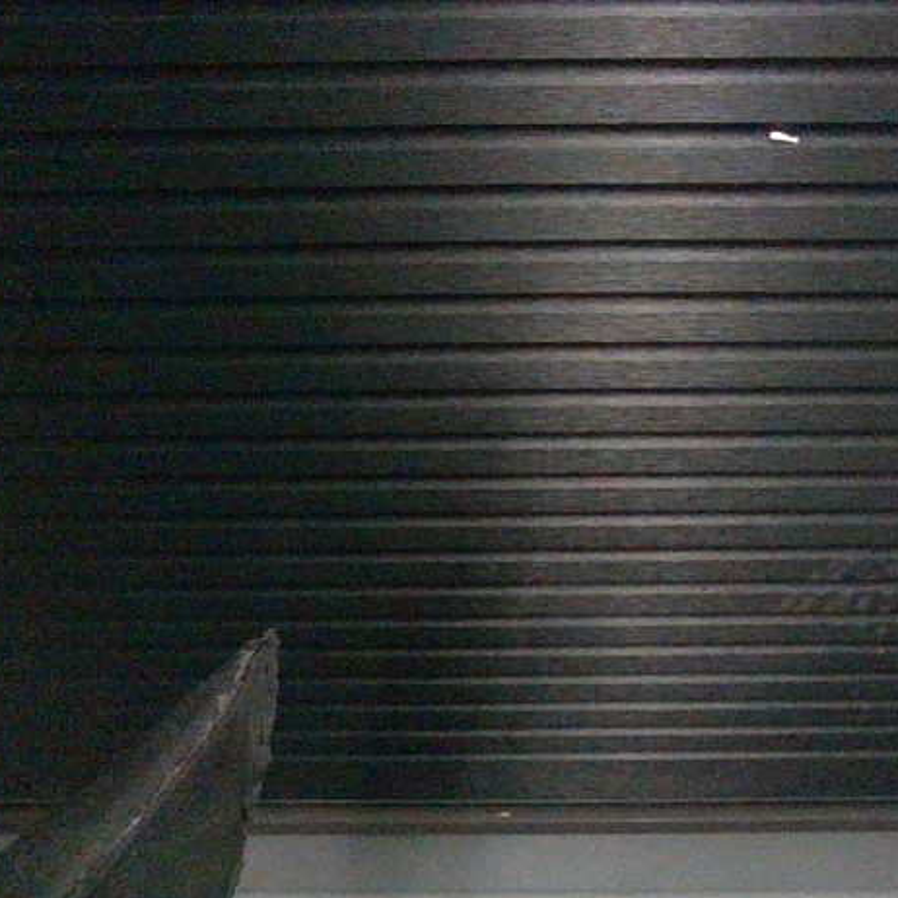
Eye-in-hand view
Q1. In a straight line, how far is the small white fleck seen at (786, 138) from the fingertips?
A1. 10.7 inches

